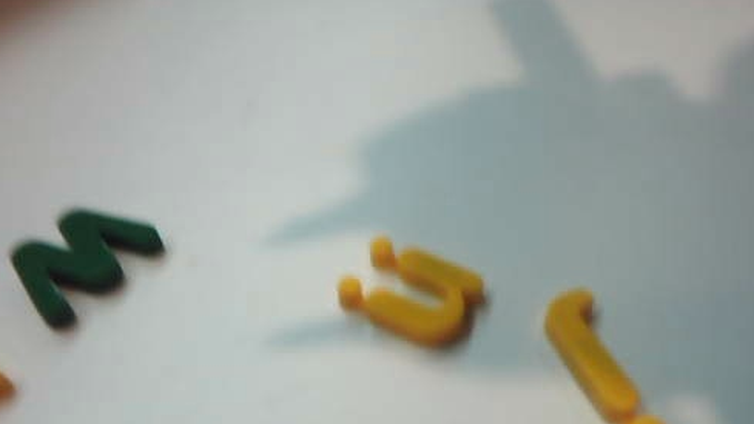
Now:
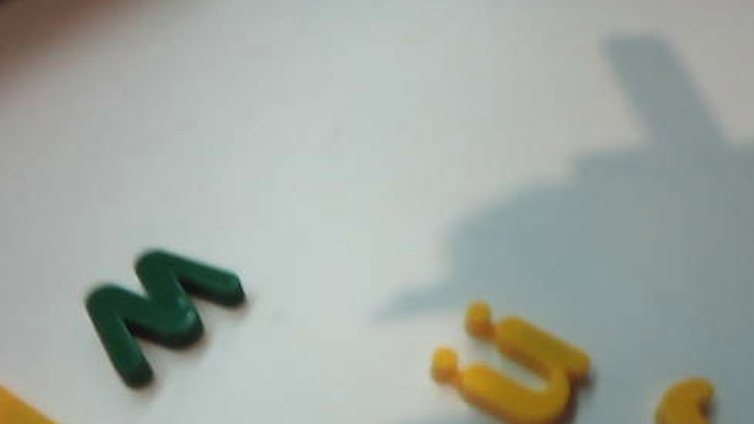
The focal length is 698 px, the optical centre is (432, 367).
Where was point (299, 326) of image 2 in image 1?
[214, 268]
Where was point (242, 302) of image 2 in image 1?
[161, 252]
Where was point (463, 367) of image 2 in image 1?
[366, 293]
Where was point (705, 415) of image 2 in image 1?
[587, 321]
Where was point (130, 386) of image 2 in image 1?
[53, 327]
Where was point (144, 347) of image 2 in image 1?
[66, 294]
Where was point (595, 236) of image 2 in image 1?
[489, 177]
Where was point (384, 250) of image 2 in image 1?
[294, 199]
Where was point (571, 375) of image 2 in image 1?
[466, 294]
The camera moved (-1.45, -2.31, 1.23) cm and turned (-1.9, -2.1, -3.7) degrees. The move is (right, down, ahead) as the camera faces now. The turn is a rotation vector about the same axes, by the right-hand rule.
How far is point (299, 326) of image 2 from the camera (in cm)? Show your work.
In image 1: (214, 268)
Lens distortion: small
Without the rotation = (214, 268) rotated by (1.9, 2.1, 3.7) degrees = (248, 232)
Disparity in y = 232 - 326 = -94 px
Pixels from centre = 232 - 367 = -135 px
Depth = (focal length · move down - pixels from centre · move ahead) / disparity = (698 · (-2.31) - (-135) · 1.23) / (-94) = (-1612.38 - (-166.05)) / (-94) = -1446.33 / (-94) = 15.4 cm
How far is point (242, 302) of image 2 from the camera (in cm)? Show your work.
In image 1: (161, 252)
Lens distortion: small
Without the rotation = (161, 252) rotated by (1.9, 2.1, 3.7) degrees = (197, 213)
Disparity in y = 213 - 302 = -89 px
Pixels from centre = 213 - 367 = -154 px
Depth = (focal length · move down - pixels from centre · move ahead) / disparity = (698 · (-2.31) - (-154) · 1.23) / (-89) = (-1612.38 - (-189.42)) / (-89) = -1422.96 / (-89) = 16.0 cm
